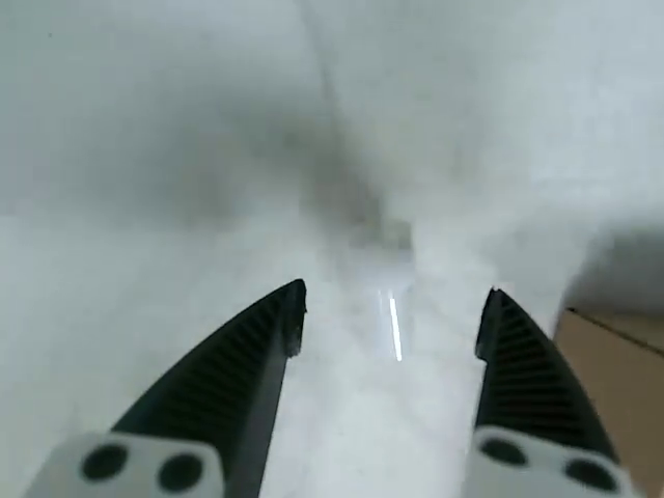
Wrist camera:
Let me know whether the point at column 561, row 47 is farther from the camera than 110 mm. yes
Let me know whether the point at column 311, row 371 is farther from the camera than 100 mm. yes
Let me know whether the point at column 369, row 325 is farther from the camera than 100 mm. yes
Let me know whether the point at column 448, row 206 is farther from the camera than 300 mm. no
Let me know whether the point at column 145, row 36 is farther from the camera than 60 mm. yes
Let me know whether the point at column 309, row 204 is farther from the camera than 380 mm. no
